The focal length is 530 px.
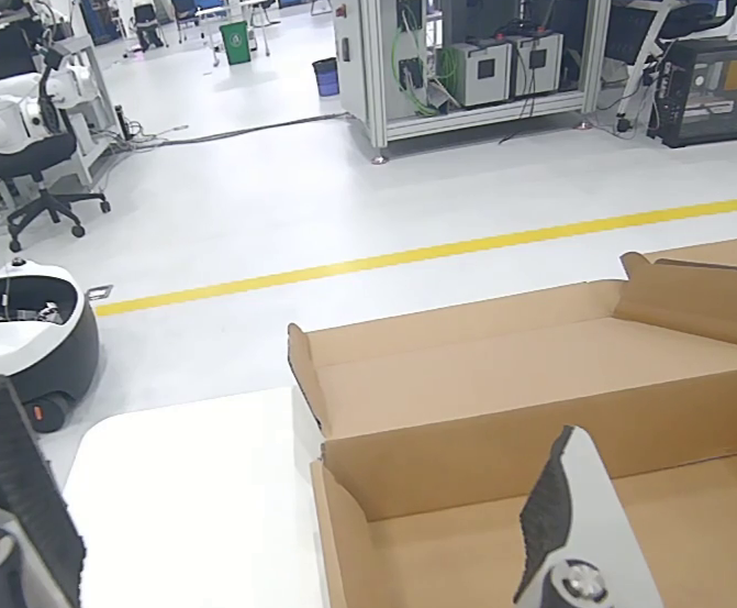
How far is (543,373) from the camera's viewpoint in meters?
0.405

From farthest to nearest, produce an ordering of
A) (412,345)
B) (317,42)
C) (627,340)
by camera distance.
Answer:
(317,42) → (412,345) → (627,340)

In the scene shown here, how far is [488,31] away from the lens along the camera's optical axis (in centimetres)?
323.0

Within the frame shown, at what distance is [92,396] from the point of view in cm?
155.0

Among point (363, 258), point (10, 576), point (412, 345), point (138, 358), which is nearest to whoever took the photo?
point (10, 576)

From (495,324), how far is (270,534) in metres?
0.328

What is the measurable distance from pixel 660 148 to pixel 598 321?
2.604 meters

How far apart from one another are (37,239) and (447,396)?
297.4 centimetres

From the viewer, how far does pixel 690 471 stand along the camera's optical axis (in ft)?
1.195

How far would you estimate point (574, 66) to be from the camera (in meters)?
3.127

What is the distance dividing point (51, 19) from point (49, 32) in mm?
268

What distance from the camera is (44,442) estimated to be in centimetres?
135.4

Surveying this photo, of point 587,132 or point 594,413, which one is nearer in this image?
point 594,413

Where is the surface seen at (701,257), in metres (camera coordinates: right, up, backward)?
(0.331, 0.044, -0.589)

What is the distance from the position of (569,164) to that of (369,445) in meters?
2.652

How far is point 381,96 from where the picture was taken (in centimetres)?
288.0

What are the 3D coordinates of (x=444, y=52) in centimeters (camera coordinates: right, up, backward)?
(37.9, 129.3, -306.6)

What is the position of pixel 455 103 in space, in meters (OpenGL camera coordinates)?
(0.436, 1.023, -3.039)

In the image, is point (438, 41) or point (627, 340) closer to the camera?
point (627, 340)

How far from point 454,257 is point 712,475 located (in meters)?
1.736

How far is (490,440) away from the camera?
0.339 meters

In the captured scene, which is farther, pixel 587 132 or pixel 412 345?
pixel 587 132

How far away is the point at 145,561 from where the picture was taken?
1.072ft
